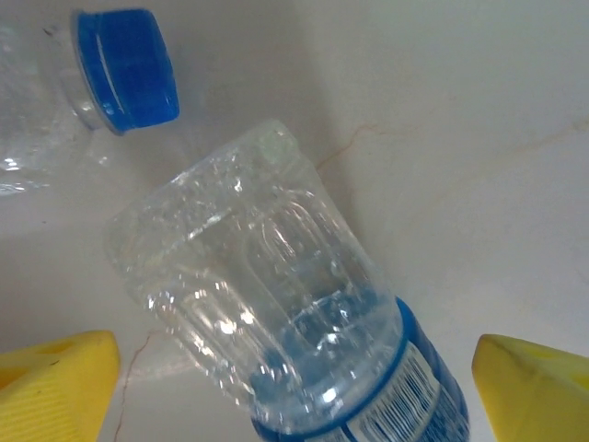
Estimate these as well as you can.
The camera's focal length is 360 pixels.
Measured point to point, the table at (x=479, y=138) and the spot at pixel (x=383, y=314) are 0.088 m apart.
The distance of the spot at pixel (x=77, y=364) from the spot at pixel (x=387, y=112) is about 0.125 m.
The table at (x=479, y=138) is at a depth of 0.144 m.
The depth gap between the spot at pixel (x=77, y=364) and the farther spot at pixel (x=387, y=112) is 0.059 m.
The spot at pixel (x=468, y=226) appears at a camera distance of 0.153 m.
